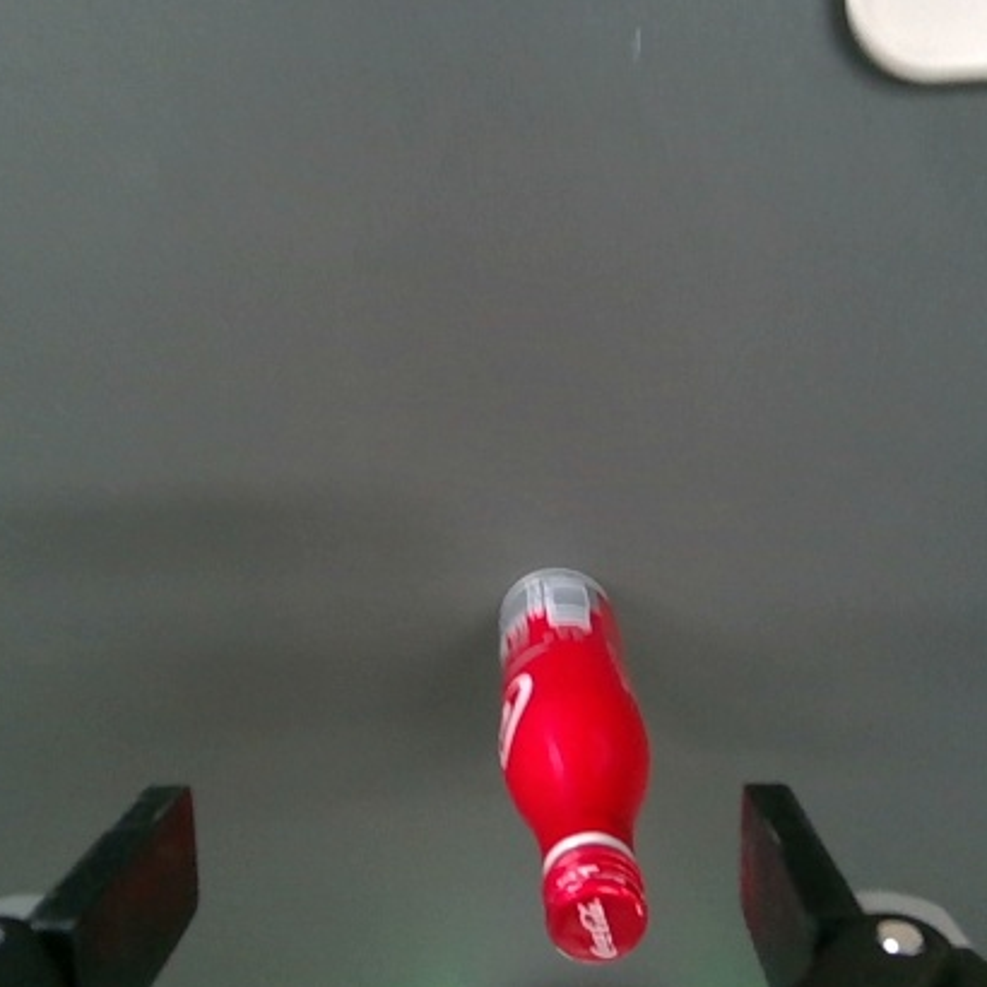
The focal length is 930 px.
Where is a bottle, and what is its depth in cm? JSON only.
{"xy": [569, 776], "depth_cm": 28.8}
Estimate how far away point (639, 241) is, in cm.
37.1
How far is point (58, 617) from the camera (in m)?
0.410
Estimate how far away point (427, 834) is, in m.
0.452
